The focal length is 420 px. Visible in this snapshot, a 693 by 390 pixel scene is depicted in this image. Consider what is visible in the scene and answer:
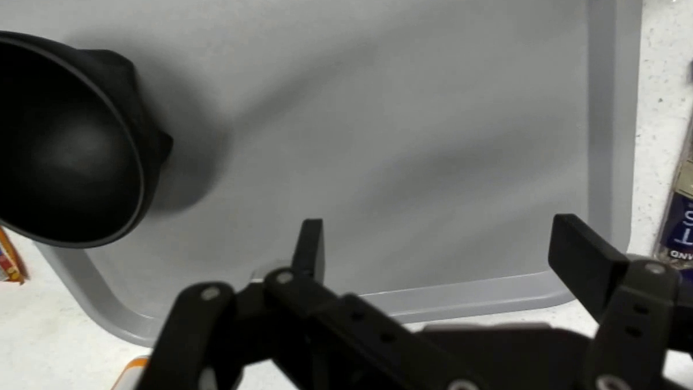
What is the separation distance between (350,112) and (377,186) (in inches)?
2.12

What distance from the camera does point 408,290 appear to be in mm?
326

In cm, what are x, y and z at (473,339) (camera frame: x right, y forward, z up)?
(2.7, 9.0, -3.1)

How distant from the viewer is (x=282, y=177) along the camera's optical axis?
0.289 metres

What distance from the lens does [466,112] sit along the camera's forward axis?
252mm

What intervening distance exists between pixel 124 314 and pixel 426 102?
1.011 ft

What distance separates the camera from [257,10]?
0.237 m

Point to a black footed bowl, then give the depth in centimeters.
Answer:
(66, 143), 27.2 centimeters

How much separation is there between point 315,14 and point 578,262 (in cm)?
18.3

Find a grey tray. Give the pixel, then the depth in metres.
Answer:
(482,299), 0.310 metres

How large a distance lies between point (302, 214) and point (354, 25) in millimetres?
133

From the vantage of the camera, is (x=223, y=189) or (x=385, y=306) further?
(x=385, y=306)

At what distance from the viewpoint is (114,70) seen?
0.241m

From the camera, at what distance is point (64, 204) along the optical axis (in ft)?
0.883

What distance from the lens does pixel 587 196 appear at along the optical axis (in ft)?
0.886

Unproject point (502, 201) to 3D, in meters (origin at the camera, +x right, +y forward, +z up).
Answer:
(0.104, 0.279, -0.004)

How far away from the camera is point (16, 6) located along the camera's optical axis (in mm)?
252

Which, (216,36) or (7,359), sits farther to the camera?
(7,359)

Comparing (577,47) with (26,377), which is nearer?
(577,47)
